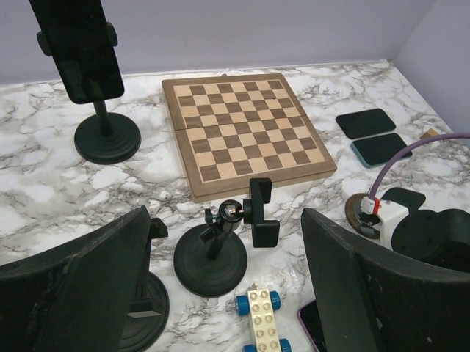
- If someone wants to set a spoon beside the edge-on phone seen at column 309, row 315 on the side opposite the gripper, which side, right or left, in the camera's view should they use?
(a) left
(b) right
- (b)
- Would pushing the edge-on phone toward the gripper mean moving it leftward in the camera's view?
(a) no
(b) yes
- (b)
